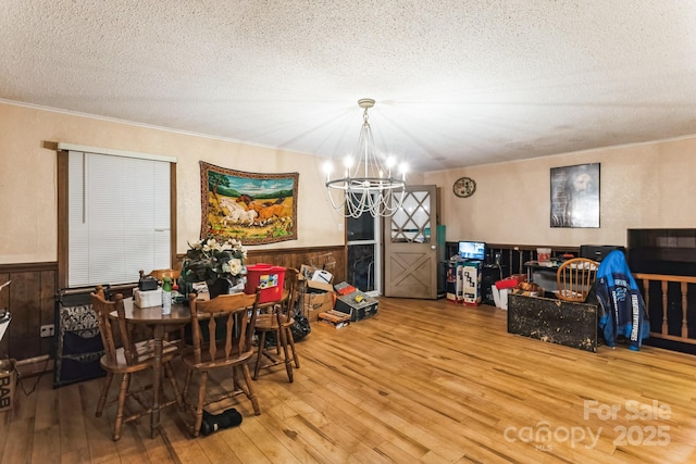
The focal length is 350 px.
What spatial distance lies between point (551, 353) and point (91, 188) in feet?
16.4

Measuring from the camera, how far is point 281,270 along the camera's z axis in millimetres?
3021

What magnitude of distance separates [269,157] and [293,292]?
2345 millimetres

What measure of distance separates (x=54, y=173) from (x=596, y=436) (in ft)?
16.0

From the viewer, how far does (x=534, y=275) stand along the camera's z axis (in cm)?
511

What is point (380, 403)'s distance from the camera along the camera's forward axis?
8.62ft

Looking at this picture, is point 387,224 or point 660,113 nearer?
point 660,113

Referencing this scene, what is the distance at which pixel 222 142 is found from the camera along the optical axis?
440cm

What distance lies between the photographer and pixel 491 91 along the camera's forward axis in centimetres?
287

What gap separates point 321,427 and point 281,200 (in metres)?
3.23

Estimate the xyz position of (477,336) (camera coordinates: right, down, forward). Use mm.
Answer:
(1569, 1261, 4168)

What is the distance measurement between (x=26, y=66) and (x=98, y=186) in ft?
4.22

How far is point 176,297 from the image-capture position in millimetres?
2803

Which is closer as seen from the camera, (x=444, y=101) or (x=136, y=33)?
(x=136, y=33)

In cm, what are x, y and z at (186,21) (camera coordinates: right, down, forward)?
(-89, -116, 189)

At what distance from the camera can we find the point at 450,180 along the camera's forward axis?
265 inches

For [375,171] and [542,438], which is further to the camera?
[375,171]

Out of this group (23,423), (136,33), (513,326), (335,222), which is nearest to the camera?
(136,33)

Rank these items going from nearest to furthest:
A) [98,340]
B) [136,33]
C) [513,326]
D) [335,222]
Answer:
1. [136,33]
2. [98,340]
3. [513,326]
4. [335,222]

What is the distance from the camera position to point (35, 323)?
126 inches

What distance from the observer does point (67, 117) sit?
3350 millimetres

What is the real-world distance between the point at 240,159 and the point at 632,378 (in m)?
4.78

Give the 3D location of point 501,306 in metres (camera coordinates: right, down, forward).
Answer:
(2.47, 1.20, 5.53)
